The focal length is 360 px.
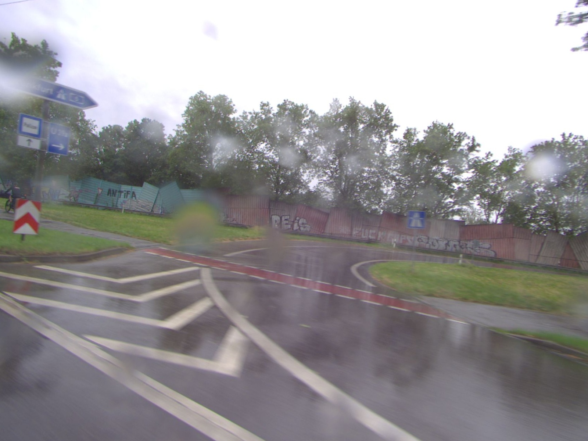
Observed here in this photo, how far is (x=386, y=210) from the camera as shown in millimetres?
49159

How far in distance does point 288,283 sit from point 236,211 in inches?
1692

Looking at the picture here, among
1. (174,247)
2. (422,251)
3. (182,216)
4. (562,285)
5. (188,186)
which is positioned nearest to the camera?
(174,247)

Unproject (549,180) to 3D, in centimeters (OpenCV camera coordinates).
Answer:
(3407, -511, 4689)

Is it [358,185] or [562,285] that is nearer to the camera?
[562,285]

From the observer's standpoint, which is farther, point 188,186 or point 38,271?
point 188,186

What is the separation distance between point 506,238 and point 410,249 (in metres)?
12.6

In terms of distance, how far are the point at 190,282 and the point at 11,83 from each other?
8058 millimetres

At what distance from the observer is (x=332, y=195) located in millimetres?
50210

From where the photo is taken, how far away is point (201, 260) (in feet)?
41.9

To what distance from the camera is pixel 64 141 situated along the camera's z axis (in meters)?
12.0

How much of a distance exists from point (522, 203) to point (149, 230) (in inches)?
1873

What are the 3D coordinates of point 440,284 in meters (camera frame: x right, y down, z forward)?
(5.67, 2.38, 13.69)

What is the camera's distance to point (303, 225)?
50.8 m

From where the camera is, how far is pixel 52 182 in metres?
46.8

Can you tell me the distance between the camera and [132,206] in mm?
55306

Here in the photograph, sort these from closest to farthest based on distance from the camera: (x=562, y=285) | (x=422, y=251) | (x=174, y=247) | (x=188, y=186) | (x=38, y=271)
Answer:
(x=38, y=271)
(x=174, y=247)
(x=562, y=285)
(x=422, y=251)
(x=188, y=186)

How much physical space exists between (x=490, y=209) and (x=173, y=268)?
153ft

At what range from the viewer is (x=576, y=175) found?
138 ft

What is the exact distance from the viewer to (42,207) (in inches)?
350

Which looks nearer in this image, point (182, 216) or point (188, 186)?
point (182, 216)

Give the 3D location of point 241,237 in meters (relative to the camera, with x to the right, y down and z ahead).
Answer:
(-3.64, 1.18, 25.39)

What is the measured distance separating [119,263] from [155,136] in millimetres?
53579
